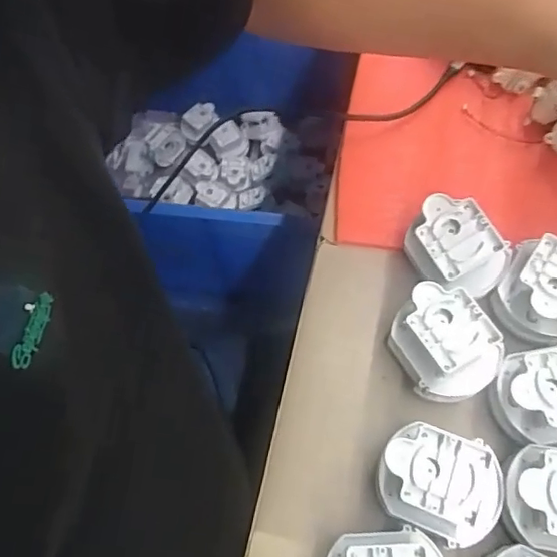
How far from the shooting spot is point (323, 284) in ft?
1.343

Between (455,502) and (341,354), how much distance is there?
0.404ft

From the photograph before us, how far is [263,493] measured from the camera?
0.354 metres

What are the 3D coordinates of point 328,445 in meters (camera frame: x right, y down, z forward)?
(0.032, 0.109, 0.365)

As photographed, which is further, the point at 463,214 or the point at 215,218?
the point at 215,218

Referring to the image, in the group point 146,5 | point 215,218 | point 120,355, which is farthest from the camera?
point 215,218

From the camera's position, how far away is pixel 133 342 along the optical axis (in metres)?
0.276

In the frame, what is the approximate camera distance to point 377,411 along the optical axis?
1.216ft

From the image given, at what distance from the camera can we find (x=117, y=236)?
258mm

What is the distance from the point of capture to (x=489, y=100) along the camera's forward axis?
1.529 feet

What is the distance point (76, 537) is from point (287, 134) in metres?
0.830

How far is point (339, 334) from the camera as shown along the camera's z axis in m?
0.394

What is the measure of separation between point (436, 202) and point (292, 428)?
179mm

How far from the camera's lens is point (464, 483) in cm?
30.3

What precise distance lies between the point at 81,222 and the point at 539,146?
14.31 inches

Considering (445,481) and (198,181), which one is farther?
(198,181)

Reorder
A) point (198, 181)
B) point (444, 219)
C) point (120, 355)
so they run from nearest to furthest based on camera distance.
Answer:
point (120, 355)
point (444, 219)
point (198, 181)

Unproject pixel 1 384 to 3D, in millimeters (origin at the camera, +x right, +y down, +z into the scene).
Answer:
(-98, 37, 197)

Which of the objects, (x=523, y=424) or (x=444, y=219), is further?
(x=444, y=219)

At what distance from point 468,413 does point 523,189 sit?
0.179 meters

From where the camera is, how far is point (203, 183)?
946 mm

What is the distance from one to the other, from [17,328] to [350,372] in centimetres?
23.7

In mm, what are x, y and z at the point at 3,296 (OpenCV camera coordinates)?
(-95, 6, 193)
